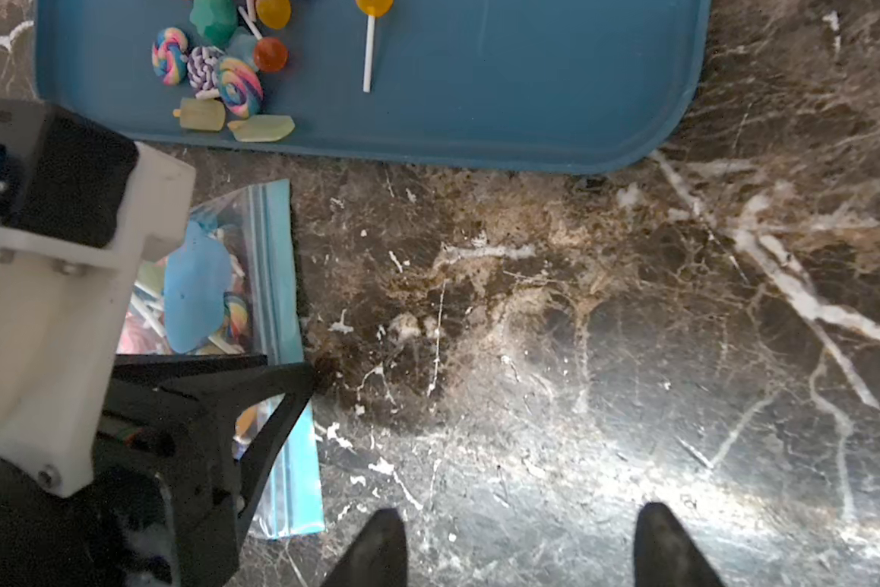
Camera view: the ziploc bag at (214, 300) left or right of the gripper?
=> Left.
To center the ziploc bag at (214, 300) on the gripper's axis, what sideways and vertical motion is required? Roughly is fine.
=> Left by 15cm and down by 5cm.
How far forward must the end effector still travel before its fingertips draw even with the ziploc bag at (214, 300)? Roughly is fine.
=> 15cm.
